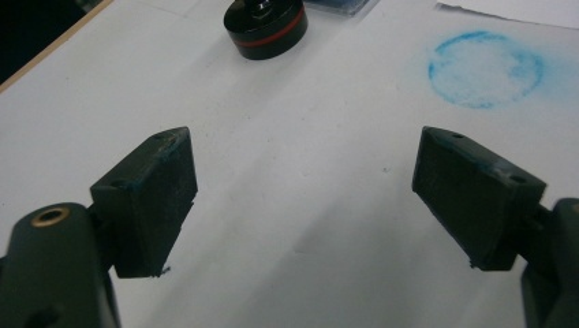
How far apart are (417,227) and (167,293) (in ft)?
0.36

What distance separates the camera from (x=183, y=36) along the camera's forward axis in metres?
0.25

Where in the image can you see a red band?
(266, 40)

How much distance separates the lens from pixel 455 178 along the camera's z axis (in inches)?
3.30

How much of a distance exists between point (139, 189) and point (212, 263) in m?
0.07

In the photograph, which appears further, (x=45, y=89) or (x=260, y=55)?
(x=45, y=89)

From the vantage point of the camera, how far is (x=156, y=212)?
77 millimetres

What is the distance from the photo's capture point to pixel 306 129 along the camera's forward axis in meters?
0.15

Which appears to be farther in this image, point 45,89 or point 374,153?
point 45,89

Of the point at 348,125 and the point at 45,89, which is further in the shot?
the point at 45,89

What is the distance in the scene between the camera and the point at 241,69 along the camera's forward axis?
0.651ft

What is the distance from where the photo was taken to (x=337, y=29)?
0.19m

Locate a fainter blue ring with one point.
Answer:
(484, 67)

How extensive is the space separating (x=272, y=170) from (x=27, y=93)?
0.30 m

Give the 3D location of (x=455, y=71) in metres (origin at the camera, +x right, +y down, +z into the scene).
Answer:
(0.079, -0.045, 0.141)

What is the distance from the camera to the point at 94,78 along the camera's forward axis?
0.860 ft

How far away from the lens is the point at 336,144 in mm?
143

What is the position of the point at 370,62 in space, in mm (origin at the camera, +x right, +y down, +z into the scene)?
(44, -56, 163)

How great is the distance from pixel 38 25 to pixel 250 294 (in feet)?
5.58
